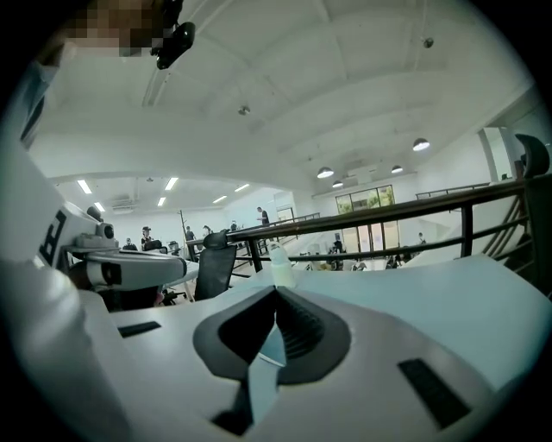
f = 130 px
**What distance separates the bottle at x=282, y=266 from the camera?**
0.49m

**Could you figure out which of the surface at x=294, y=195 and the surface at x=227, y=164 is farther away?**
The surface at x=294, y=195

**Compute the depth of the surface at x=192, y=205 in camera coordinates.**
5.38m

